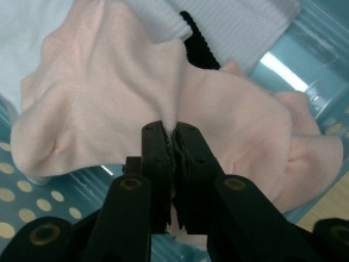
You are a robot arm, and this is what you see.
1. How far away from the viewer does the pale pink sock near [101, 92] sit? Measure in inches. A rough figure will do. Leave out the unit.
4
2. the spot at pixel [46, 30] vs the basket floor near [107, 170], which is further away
basket floor near [107, 170]
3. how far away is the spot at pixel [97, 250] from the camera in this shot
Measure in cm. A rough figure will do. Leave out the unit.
5
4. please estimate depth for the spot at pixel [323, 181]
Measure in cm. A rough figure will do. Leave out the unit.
10
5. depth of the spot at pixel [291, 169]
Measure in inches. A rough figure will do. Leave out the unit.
4
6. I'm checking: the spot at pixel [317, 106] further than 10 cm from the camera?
yes
